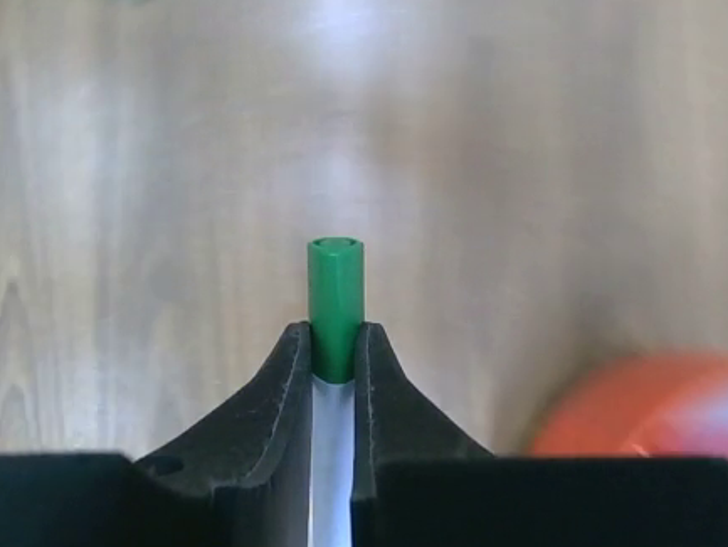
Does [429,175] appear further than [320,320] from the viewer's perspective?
Yes

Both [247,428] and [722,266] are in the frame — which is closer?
[247,428]

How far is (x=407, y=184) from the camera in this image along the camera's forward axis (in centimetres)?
30.3

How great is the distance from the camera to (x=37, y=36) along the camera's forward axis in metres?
0.29

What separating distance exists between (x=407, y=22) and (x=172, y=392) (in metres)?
0.20

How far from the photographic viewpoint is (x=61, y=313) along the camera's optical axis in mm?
290

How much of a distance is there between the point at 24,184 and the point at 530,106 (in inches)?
9.14

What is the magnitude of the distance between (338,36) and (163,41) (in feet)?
0.26

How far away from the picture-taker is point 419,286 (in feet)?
1.00

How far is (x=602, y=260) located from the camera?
0.31 m

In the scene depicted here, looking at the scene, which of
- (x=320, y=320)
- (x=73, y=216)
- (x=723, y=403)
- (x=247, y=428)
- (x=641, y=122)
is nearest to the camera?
(x=247, y=428)

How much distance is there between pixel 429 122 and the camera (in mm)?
304

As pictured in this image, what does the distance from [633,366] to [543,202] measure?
84 millimetres

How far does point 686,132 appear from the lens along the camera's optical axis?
31.4 cm

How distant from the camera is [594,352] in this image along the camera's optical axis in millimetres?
311

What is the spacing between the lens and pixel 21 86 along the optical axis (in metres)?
0.29

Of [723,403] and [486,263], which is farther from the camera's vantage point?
[486,263]

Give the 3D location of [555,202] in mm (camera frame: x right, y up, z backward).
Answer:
(90, 33, -309)

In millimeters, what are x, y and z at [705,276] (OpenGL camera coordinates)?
(164, -2, -316)

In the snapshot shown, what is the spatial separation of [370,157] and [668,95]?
0.484 ft

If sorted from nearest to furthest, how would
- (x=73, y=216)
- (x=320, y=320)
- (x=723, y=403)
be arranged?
1. (x=320, y=320)
2. (x=723, y=403)
3. (x=73, y=216)

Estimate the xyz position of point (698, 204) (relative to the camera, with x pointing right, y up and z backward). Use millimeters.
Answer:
(161, 33, -315)

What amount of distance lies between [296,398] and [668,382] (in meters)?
0.18
